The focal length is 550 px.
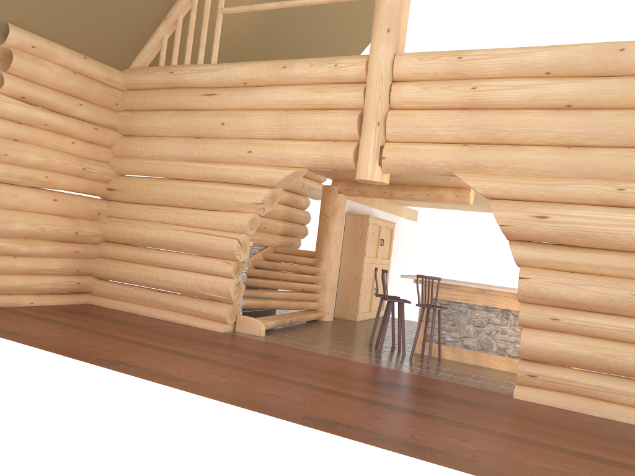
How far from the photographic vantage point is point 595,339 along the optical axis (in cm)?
655

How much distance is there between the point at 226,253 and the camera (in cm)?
896

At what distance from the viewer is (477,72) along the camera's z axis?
7.44 metres

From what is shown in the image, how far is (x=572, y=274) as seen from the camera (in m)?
6.70

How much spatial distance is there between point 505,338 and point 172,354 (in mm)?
5037

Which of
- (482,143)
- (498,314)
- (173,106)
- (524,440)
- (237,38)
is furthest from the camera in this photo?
(237,38)

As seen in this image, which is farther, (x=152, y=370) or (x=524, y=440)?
(x=152, y=370)

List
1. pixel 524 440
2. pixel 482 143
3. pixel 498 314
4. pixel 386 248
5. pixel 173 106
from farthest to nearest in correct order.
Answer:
pixel 386 248
pixel 173 106
pixel 498 314
pixel 482 143
pixel 524 440

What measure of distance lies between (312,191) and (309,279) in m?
2.70

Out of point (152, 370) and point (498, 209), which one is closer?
point (152, 370)

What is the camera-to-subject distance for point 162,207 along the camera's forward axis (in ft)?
32.3

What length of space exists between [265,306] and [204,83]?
4108 millimetres

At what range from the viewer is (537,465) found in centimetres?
451

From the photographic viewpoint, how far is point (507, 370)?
8489mm

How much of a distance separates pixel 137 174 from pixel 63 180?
4.16 feet

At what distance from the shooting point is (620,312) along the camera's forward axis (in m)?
6.44

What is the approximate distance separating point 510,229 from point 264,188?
153 inches

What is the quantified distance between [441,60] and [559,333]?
3.92 m

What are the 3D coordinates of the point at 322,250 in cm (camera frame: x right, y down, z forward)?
(10, 27, 1183)

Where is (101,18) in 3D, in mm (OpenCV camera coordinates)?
(-3650, -3713, 9288)

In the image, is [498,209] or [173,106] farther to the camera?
[173,106]

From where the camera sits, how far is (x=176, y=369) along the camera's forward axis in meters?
6.20

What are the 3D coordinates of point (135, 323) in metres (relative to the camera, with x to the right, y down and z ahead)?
(-2.90, 1.36, 8.77)
